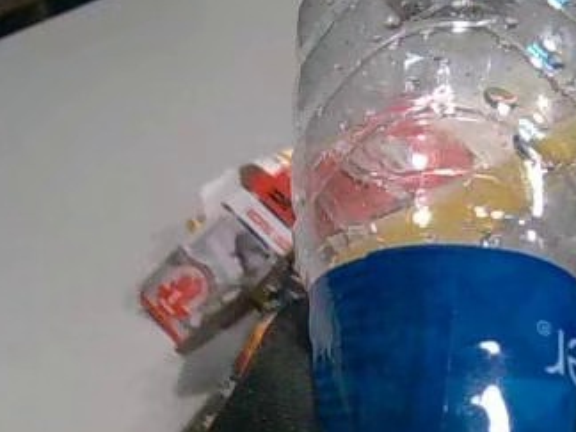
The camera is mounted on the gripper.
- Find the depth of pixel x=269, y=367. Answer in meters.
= 0.075
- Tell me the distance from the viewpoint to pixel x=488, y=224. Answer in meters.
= 0.071
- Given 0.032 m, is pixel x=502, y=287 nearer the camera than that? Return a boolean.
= False
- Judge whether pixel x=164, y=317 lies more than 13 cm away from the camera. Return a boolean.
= True
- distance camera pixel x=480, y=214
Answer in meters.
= 0.072
